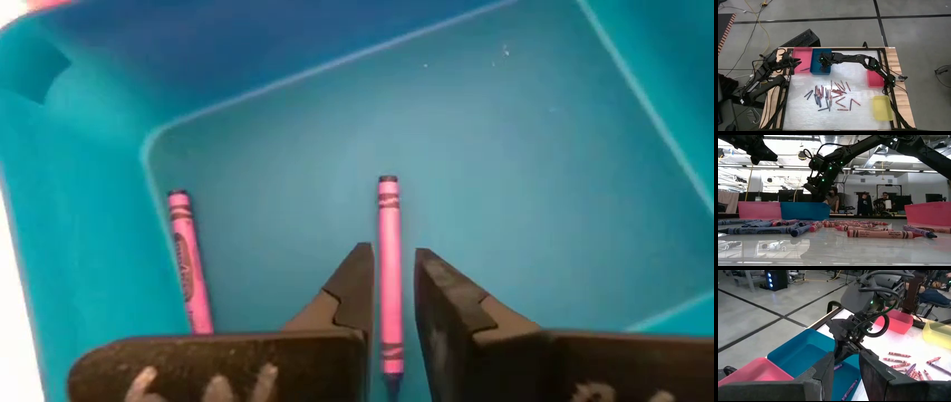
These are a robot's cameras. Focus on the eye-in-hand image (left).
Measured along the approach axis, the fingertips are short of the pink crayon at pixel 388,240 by 0.05 metres.
